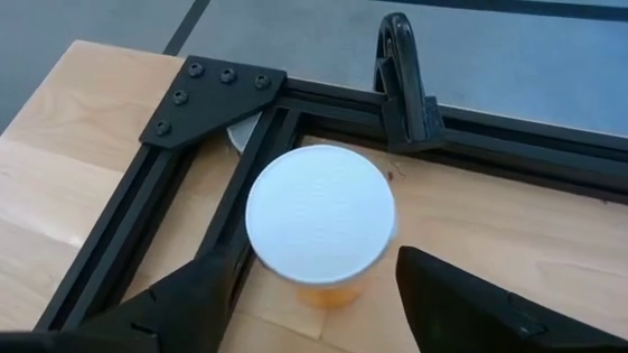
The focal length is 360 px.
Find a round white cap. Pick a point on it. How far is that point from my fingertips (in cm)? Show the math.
Where the fingertips would meet: pixel (314, 268), depth ≈ 11.0 cm
Round white cap: pixel (320, 215), depth ≈ 11.0 cm
Ahead = object depth - fingertip depth = 11.0 - 11.0 = 0.0 cm
Right of the fingertips ≈ 0.2 cm
Down from the fingertips ≈ -1.6 cm
Total distance = √(ahead² + right² + down²) = √(0.0² + 0.2² + (-1.6)²) = 1.6 cm
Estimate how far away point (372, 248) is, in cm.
10.4
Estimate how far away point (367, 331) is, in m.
0.156
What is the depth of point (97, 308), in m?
0.164
